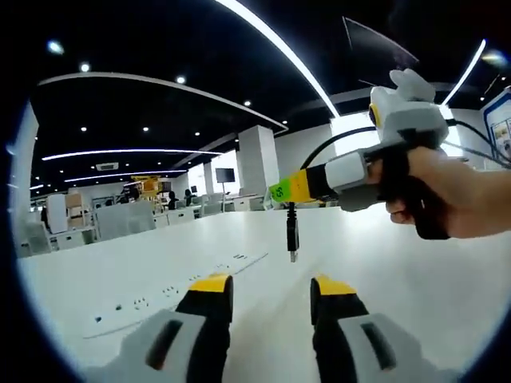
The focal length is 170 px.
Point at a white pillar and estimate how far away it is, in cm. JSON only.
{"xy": [258, 155], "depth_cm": 413.1}
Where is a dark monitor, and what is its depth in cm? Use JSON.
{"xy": [224, 173], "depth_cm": 397.8}
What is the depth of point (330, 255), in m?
0.22
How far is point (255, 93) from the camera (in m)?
3.00
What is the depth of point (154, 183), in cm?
194.8
